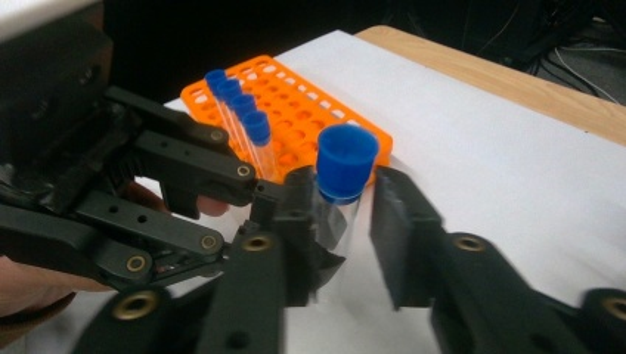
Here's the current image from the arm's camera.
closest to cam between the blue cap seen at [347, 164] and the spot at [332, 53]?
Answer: The blue cap seen at [347, 164].
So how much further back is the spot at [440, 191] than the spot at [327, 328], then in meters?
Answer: 0.068 m.
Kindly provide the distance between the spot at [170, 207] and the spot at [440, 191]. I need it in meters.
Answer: 0.223 m.
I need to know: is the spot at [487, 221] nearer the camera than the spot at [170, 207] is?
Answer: No.
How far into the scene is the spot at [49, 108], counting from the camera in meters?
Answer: 0.107 m.
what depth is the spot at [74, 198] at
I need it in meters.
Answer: 0.107 m.
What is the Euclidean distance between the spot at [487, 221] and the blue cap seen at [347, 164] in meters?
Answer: 0.231 m.
